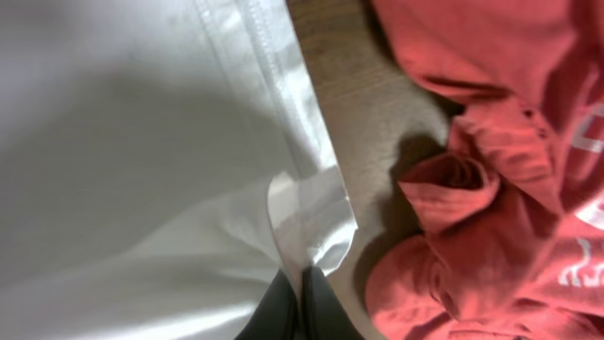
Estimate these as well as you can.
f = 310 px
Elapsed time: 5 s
Which of the spot at 381,262 and the spot at 542,253 is at the greater distance from the camera? -> The spot at 381,262.
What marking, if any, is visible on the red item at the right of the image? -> Pale, whitish lettering or printing is partly visible near the right edge.
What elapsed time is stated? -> The stated elapsed time is 5 s.
I want to know how far the stitched hem at 274,76 is from the camera. Give it in millimetres. -> Roughly 174 mm.
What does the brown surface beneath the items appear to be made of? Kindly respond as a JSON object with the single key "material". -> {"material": "wood"}
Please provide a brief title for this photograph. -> Fabrics on a Wooden Surface
